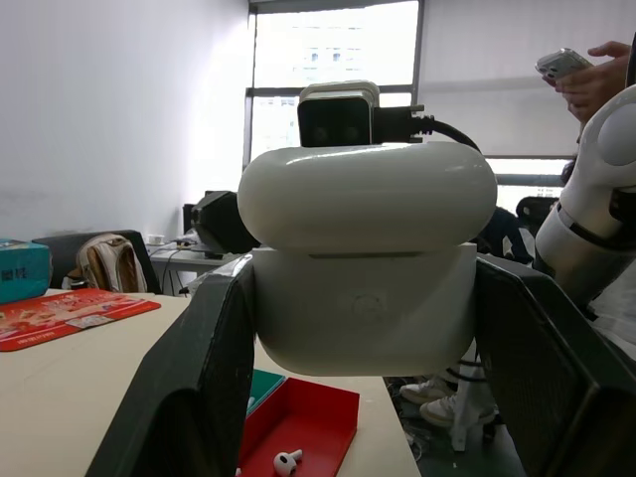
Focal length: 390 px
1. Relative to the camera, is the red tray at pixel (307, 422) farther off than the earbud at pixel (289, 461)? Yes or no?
yes
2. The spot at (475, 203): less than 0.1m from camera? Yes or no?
yes
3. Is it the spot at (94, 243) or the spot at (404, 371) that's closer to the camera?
the spot at (404, 371)
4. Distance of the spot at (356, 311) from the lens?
0.089m
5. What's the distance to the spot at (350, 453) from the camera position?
0.347m
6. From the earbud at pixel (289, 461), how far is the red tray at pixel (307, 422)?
0.085m
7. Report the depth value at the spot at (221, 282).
0.082m
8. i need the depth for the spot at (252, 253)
0.096m
